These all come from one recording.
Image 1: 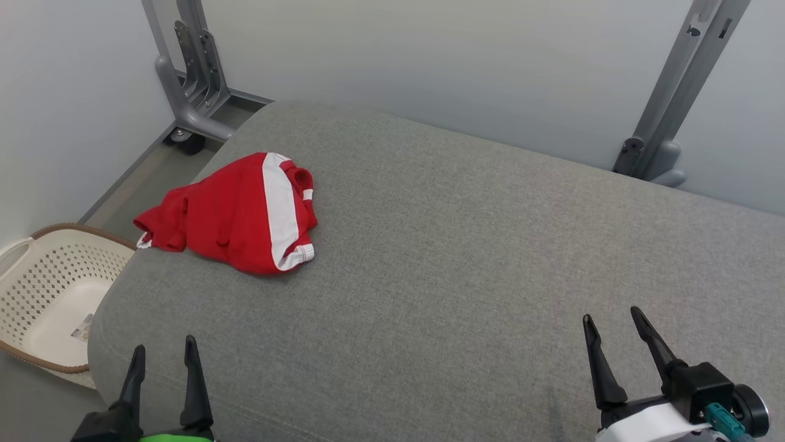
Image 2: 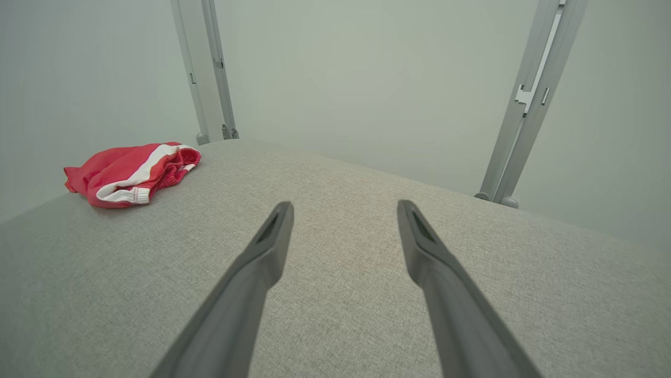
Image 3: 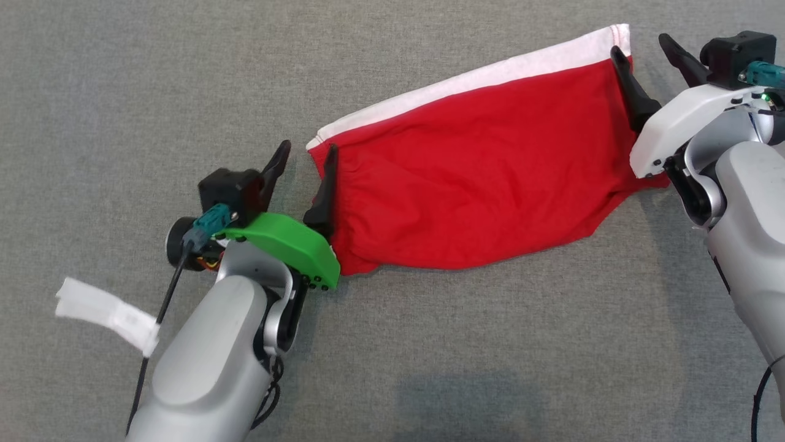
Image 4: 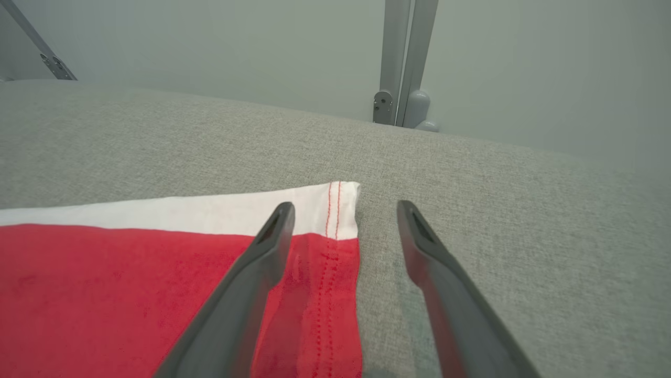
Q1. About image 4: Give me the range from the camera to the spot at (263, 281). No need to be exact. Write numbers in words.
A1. eight centimetres

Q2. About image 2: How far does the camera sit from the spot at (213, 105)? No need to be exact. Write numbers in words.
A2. one hundred five centimetres

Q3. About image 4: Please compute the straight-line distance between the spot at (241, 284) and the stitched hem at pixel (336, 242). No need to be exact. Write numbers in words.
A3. seven centimetres

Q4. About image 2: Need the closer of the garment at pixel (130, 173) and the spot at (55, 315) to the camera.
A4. the spot at (55, 315)

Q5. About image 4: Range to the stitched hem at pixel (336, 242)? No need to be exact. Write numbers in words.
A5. thirteen centimetres

